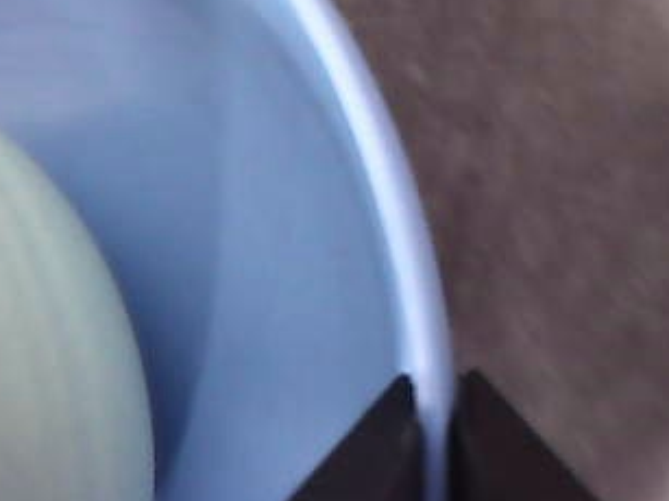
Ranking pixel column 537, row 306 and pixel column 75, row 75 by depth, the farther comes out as pixel column 75, row 75.
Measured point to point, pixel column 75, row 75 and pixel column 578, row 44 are 88 millimetres apart.
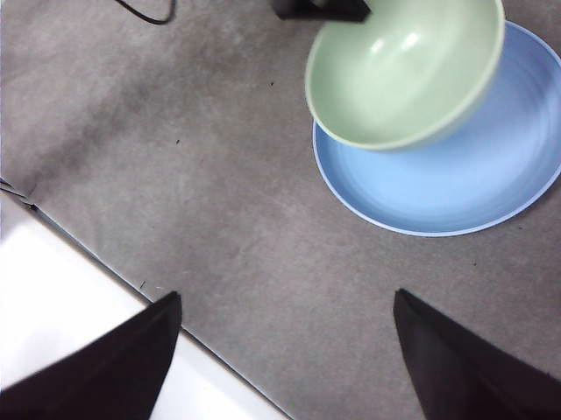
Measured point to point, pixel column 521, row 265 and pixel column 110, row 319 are 372 millimetres apart.
